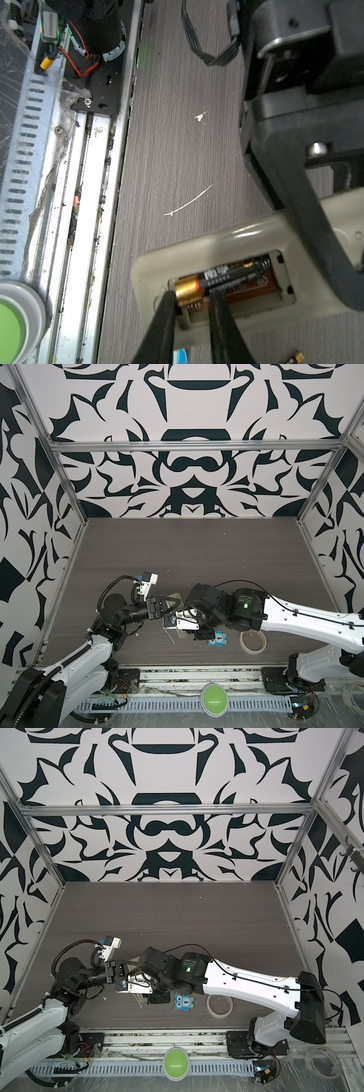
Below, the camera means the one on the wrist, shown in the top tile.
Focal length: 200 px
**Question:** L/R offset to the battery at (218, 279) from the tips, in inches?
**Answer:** right 0.5 inches

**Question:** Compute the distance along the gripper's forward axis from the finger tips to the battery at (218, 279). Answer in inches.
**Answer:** 0.2 inches

